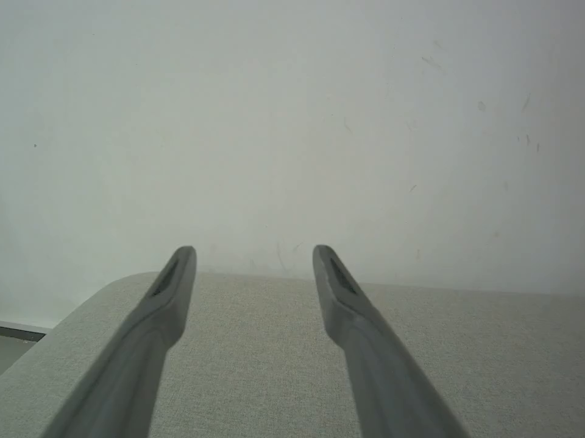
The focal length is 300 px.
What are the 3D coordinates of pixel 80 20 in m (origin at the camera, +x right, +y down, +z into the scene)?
(-0.382, -0.359, 0.484)

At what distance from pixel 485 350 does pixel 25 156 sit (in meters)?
0.891

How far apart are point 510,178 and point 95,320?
0.672 metres

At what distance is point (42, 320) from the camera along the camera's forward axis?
80.4 centimetres

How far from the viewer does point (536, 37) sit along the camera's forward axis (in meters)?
0.433

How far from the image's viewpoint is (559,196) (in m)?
0.516

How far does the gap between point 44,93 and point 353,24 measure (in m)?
0.602

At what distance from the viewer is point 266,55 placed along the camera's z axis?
481 mm

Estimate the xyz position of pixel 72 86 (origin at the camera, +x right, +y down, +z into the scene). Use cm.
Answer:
(-42.7, -26.0, 53.1)

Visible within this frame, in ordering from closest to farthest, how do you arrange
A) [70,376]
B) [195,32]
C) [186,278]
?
[186,278]
[70,376]
[195,32]

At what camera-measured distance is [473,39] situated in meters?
0.444

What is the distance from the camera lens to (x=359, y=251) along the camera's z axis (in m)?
0.599

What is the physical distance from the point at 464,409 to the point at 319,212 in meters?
0.375

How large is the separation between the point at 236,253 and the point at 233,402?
390mm

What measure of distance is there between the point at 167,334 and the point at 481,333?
0.382 m

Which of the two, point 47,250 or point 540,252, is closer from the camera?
point 540,252

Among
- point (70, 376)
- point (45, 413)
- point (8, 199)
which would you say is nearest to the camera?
point (45, 413)

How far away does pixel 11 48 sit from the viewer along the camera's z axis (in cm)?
51.3

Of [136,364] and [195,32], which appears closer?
[136,364]

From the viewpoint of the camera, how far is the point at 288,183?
0.563 metres

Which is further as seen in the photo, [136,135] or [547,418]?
[136,135]

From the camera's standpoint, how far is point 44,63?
519 millimetres

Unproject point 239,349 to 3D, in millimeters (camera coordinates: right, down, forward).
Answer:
(-58, 143, 323)
